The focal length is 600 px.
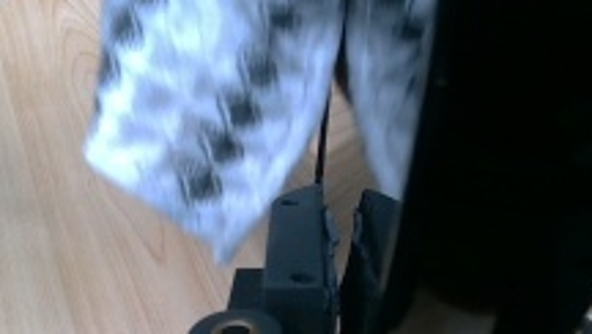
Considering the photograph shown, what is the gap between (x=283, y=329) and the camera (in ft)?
0.234

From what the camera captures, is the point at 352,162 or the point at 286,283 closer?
the point at 286,283

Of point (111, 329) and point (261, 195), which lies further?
point (111, 329)

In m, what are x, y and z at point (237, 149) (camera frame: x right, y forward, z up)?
(-0.013, 0.135, 0.004)

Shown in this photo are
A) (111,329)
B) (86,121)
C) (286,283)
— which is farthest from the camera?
(86,121)

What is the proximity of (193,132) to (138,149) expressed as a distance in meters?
0.013

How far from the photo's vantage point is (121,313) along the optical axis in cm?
24.3

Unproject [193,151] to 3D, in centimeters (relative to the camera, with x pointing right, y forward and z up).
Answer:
(-2.3, 13.4, 0.3)

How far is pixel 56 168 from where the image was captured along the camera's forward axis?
0.306 m

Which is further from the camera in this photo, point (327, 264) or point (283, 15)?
point (283, 15)

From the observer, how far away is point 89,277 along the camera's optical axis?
0.257 m

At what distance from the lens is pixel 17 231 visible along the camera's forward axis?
28.1cm

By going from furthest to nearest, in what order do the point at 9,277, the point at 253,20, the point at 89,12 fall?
the point at 89,12 > the point at 9,277 > the point at 253,20

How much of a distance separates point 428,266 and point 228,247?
3.85 inches

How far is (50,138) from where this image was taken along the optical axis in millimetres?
322

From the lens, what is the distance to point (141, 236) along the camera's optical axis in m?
0.268

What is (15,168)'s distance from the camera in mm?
311

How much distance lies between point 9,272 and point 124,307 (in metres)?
0.062

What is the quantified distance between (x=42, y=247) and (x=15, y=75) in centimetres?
14.2

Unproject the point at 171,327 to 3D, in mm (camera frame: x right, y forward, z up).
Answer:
(-49, 235, -64)

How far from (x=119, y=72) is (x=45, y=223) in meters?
0.175

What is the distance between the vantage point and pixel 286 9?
0.134 m

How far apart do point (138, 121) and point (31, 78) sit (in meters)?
0.263
